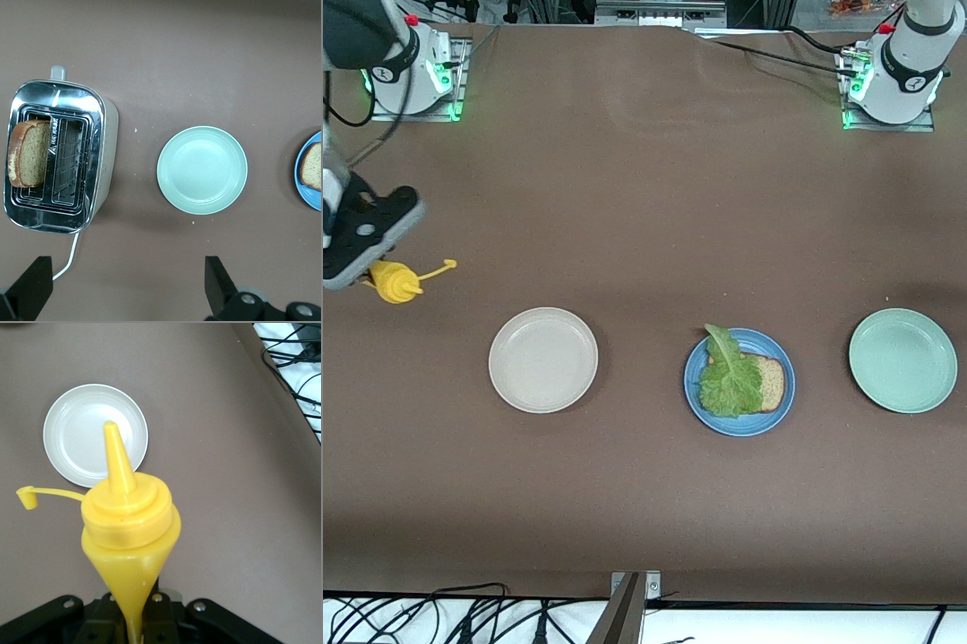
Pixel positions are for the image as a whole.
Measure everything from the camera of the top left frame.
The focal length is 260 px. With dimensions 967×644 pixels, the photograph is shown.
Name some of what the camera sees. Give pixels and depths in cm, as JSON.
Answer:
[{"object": "toaster", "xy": [100, 153], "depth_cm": 41.0}]

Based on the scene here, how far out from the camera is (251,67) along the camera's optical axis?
576mm

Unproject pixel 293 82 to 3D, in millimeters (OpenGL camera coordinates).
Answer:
(290, 172, -583)

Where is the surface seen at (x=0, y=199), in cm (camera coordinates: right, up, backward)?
(-38.1, -9.2, -59.3)

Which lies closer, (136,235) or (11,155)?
(11,155)

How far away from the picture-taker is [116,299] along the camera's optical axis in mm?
636

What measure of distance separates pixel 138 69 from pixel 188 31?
133mm

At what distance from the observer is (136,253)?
62.1 cm

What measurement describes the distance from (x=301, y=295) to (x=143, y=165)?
505 millimetres

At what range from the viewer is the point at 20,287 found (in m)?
0.111

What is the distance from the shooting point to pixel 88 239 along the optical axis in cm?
61.3

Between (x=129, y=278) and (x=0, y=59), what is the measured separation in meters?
0.589

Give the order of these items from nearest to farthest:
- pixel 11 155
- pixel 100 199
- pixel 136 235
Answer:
pixel 11 155, pixel 100 199, pixel 136 235

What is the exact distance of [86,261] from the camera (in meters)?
0.620

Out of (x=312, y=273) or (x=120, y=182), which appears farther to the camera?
(x=312, y=273)

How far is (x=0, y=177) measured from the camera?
58.6 cm

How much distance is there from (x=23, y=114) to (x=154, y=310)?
55.0cm

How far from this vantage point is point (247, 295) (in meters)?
0.107
